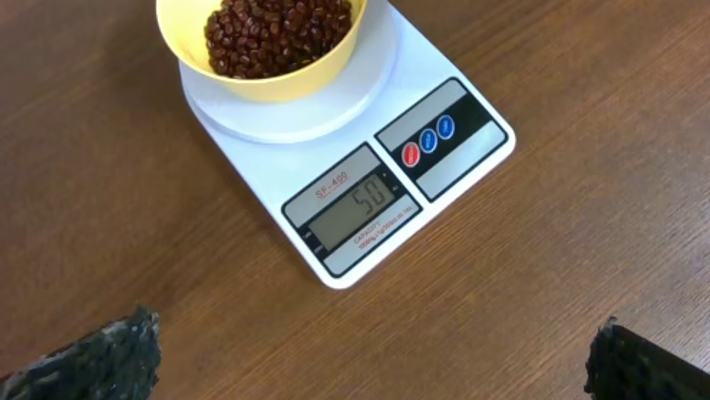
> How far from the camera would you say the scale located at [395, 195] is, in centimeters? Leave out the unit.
28.6
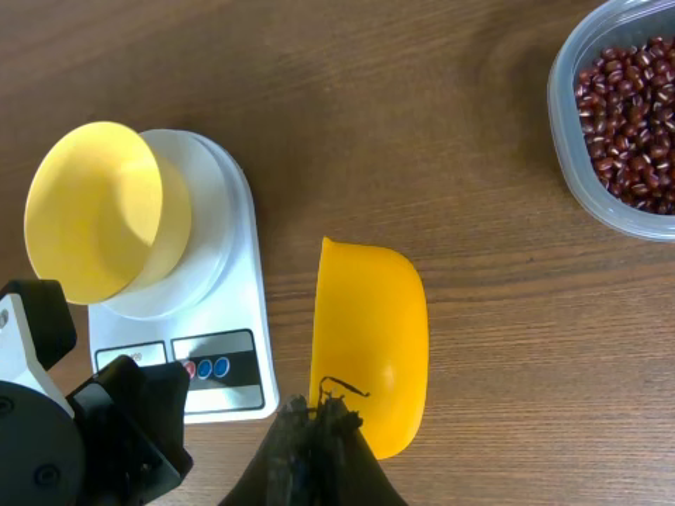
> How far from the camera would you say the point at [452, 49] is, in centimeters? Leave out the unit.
31.3
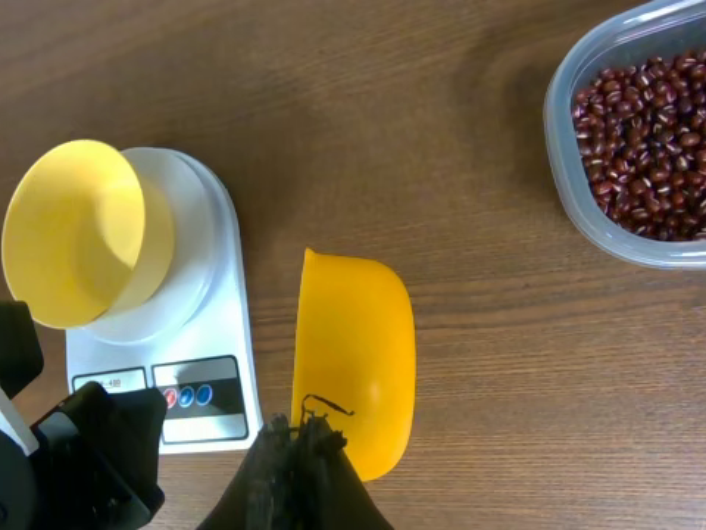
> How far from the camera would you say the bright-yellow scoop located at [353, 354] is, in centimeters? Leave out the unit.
11.2
